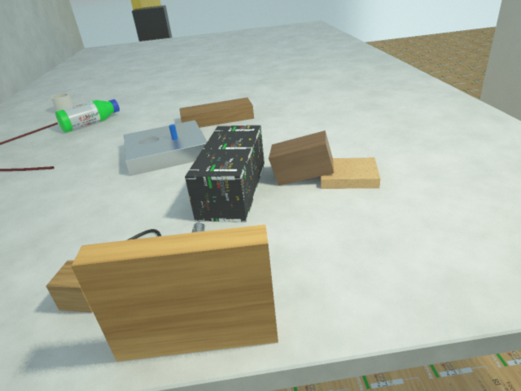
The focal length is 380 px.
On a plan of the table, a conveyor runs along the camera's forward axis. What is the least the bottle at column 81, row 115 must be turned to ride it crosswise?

About 42°

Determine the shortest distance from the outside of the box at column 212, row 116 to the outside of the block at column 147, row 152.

About 0.03 m

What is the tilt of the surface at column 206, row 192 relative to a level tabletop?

About 90°

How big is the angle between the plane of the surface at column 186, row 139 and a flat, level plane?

About 0°

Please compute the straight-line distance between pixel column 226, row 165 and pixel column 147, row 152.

About 0.22 m

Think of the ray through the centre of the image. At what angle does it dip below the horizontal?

About 32°

